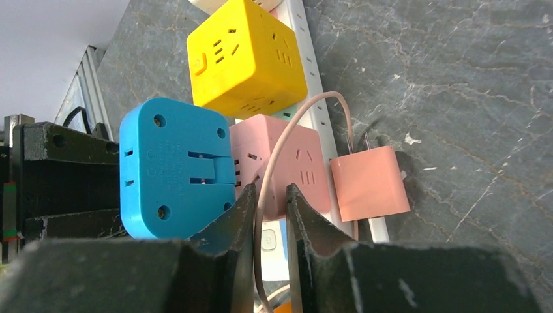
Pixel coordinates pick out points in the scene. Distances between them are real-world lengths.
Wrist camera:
How far would I have to move to get from the spot at [167, 172] to the spot at [128, 147] in a straight line?
About 1.9 centimeters.
Can you measure the spot at [135, 99] to the spot at [417, 112]?
Roughly 41.2 centimeters.
Give the depth of the spot at [128, 147] relative to the camera.
The camera is 11.4 centimeters from the spot at [128, 147].
How far from the camera would you say the spot at [167, 172] is?
About 11.7 centimeters.
Okay, the spot at [135, 99] versus the spot at [417, 112]: which one's closer to the camera?
the spot at [417, 112]
The spot at [328, 26] to the spot at [245, 173], how far?
Roughly 15.8 centimeters.
